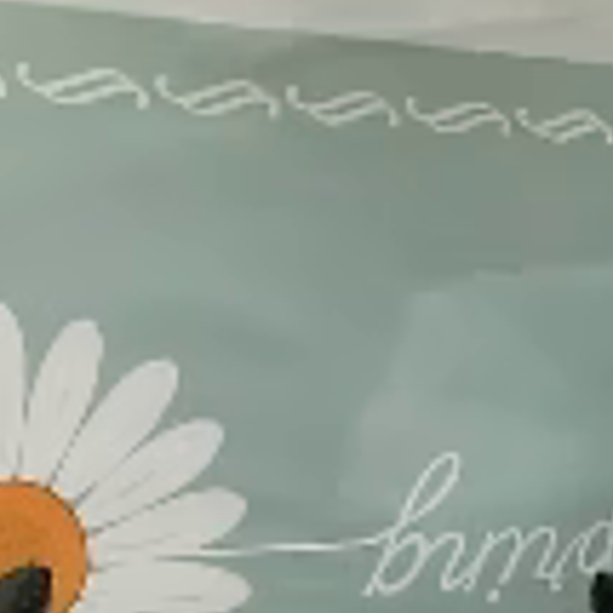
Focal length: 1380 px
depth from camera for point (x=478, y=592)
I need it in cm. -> 36.9 centimetres
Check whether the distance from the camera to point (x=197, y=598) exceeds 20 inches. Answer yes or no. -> no
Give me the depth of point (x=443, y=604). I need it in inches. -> 14.3 inches
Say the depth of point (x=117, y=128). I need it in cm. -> 34.3 centimetres
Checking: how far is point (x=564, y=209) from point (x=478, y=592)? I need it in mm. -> 112 millimetres
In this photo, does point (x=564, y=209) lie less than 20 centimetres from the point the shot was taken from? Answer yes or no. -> no
